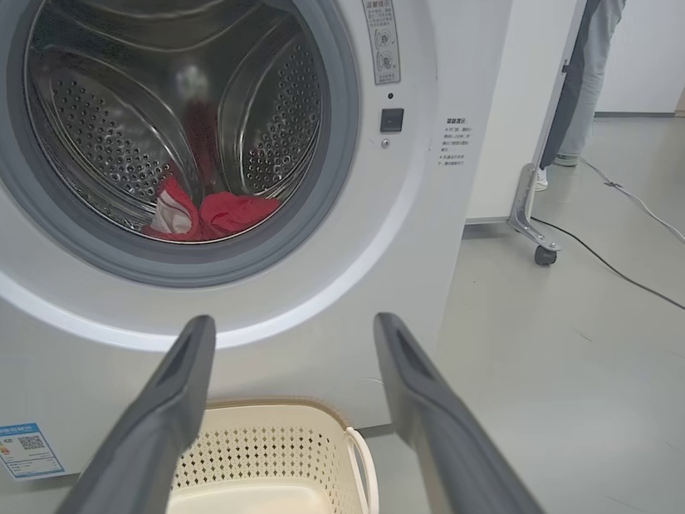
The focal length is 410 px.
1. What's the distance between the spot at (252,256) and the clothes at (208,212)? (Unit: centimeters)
roughly 9.7 cm
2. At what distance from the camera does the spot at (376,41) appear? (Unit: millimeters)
It's about 324 mm away.
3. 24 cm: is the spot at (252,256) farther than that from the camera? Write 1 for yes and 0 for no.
1
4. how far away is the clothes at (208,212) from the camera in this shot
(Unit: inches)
Somewhere near 17.5 in.
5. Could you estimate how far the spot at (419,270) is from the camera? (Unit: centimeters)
Looks like 43.1 cm.
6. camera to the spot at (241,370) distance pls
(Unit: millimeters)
I'd say 436 mm.
